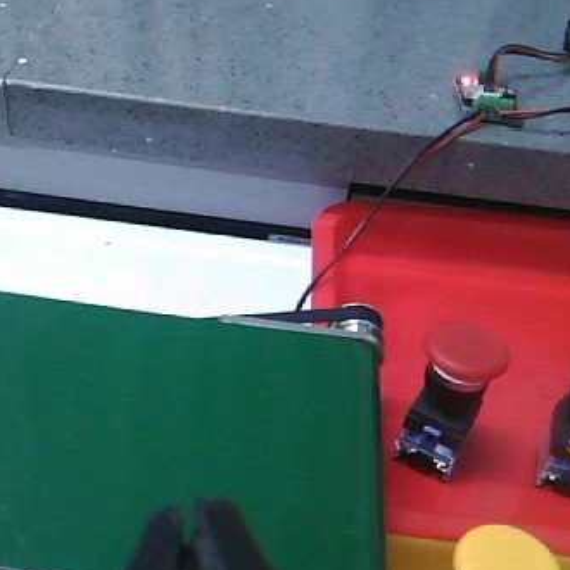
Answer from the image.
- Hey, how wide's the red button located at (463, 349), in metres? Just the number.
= 0.036
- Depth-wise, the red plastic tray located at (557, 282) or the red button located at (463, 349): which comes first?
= red button
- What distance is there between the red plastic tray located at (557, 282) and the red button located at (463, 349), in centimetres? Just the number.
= 19.5
